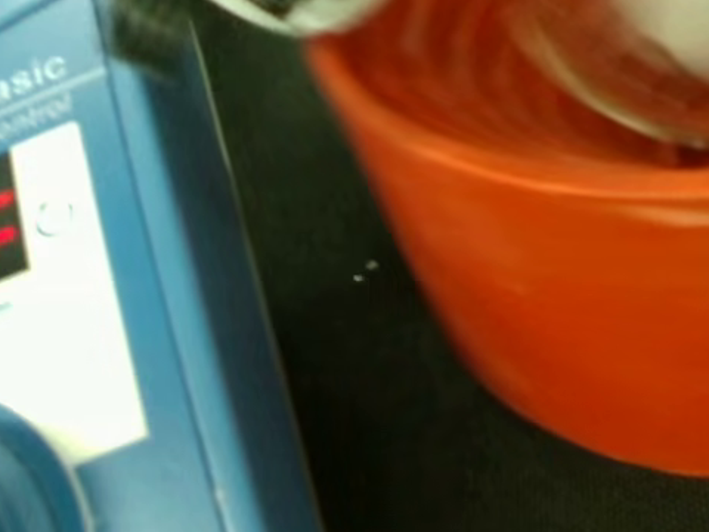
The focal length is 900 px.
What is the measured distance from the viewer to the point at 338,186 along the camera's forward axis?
0.163 meters

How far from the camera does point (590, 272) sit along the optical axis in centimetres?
8.7

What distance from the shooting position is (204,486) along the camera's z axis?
0.086 metres

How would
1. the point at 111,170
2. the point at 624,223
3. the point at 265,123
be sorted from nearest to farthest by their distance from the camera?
the point at 624,223
the point at 111,170
the point at 265,123

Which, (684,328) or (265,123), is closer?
(684,328)

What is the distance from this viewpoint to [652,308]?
8.8 centimetres

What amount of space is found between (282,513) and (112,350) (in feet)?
0.078

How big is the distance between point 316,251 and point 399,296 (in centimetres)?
2.0

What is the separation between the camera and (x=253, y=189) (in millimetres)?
171

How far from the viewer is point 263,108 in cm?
18.6

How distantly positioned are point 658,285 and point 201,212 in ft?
0.167

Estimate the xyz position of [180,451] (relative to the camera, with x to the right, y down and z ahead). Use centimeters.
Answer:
(-1.7, 1.8, 8.8)

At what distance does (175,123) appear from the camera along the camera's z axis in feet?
0.359

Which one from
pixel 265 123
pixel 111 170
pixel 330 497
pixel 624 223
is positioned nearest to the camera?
pixel 624 223

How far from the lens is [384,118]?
0.098m

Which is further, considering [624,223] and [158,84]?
[158,84]

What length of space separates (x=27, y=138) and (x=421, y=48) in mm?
51

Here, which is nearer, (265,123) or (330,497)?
(330,497)

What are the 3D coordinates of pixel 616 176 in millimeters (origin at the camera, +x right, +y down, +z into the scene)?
(23, -8, 78)

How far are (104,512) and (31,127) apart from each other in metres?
0.047

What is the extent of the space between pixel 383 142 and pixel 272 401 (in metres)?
0.031

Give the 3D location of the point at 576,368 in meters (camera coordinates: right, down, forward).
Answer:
(0.025, 0.012, 0.102)

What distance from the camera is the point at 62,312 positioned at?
9.6 centimetres
